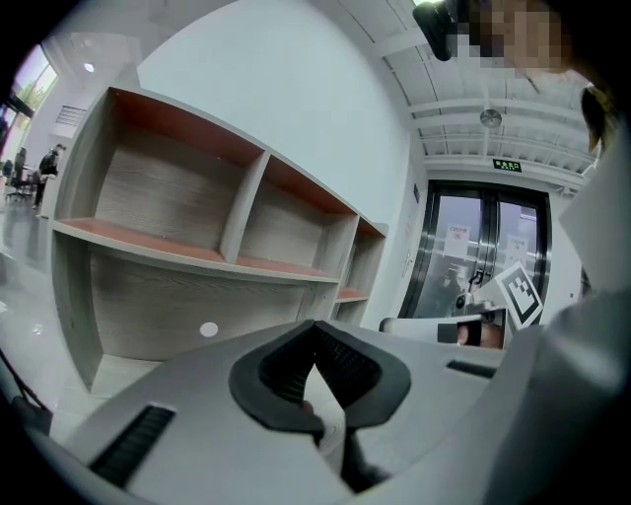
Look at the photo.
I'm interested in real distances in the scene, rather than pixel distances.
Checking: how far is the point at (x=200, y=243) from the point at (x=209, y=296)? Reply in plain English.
The estimated distance from the point at (x=209, y=296) to the point at (x=200, y=243) is 0.136 metres.
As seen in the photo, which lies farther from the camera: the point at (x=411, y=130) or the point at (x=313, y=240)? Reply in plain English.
Out of the point at (x=411, y=130) and the point at (x=313, y=240), the one further from the camera is the point at (x=411, y=130).
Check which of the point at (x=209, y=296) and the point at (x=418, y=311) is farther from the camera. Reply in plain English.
Between the point at (x=418, y=311) and the point at (x=209, y=296), the one that lies farther from the camera is the point at (x=418, y=311).
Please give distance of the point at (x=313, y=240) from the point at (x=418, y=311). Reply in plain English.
The distance of the point at (x=313, y=240) from the point at (x=418, y=311) is about 2.270 metres.
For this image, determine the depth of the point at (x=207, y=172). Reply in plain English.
The picture puts the point at (x=207, y=172) at a depth of 0.267 metres.
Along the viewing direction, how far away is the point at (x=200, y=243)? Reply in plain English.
The camera is separated from the point at (x=200, y=243) by 0.285 metres.
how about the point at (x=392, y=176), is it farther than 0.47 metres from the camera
Yes
